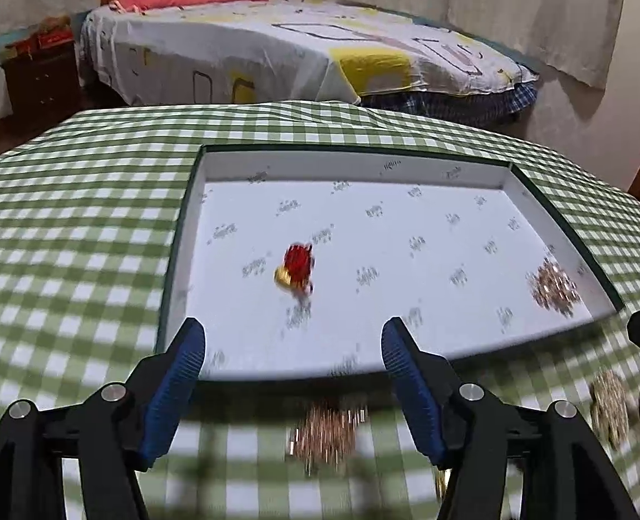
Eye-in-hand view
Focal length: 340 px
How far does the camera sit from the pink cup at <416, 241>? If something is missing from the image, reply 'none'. none
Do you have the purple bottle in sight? Nope
